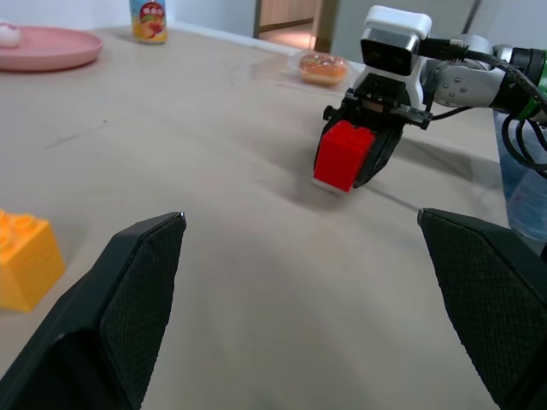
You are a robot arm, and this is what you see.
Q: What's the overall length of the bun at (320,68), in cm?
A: 7.7
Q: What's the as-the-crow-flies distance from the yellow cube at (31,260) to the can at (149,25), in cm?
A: 59.6
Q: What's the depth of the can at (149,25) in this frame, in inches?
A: 24.6
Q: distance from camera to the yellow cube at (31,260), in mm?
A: 167
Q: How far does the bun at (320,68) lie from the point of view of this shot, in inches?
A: 21.1
